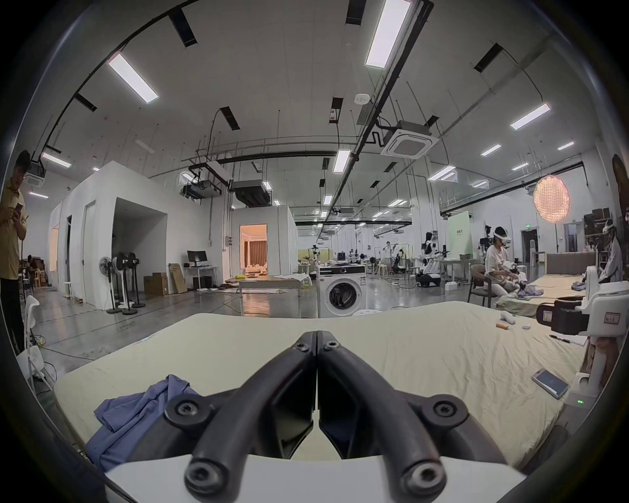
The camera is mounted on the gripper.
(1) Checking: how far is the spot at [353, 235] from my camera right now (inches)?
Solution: 345.6 in
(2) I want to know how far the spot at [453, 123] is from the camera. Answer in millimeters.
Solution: 3129 mm
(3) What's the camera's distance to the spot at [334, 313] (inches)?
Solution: 87.3 in
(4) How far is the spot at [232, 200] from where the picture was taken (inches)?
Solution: 278.2 in
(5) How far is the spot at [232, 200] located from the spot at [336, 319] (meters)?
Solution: 7.412 m
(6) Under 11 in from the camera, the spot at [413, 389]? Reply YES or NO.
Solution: NO
